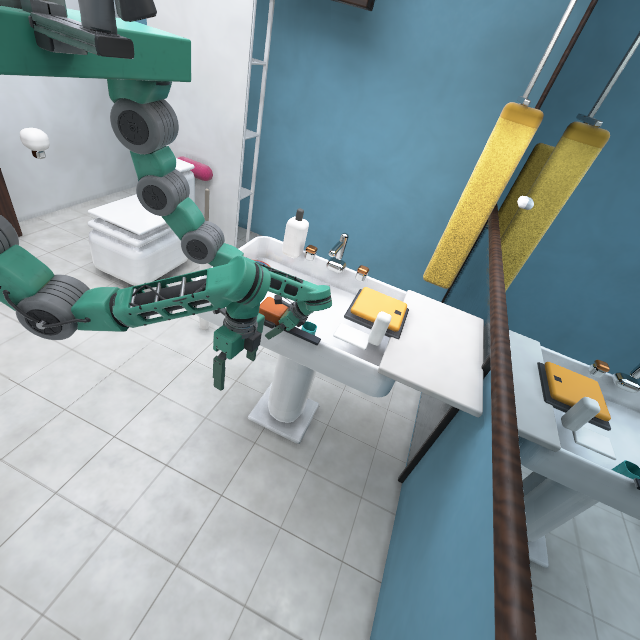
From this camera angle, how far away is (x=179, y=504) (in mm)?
1538

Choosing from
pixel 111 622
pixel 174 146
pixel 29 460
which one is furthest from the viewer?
pixel 174 146

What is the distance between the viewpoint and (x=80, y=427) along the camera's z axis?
1.697m

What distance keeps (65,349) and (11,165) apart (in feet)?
5.506

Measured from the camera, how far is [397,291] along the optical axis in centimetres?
165.1

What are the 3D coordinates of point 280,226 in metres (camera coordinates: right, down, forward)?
(-0.384, -0.910, 3.434)

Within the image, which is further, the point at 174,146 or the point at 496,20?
the point at 174,146

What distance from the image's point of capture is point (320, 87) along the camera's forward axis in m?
2.671

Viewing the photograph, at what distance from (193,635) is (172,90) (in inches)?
125.15

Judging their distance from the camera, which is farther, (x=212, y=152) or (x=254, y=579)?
(x=212, y=152)

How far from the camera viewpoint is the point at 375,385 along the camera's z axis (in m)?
1.255

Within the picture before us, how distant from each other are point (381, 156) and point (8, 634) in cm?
318.7

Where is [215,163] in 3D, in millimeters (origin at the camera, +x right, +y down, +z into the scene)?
(-826, -1237, 2791)

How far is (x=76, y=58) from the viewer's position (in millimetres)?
598

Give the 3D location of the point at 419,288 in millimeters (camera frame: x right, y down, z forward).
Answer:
(915, -290, 3245)

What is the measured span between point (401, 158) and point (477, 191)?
1085mm

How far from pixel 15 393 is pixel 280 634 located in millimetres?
1643

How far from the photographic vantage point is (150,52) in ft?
2.300

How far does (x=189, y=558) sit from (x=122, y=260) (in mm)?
1859

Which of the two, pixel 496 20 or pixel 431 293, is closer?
pixel 496 20

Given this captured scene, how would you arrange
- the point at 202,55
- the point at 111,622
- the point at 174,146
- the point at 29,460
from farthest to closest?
1. the point at 174,146
2. the point at 202,55
3. the point at 29,460
4. the point at 111,622

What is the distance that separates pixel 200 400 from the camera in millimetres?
1957

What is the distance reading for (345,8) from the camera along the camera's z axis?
7.767 feet
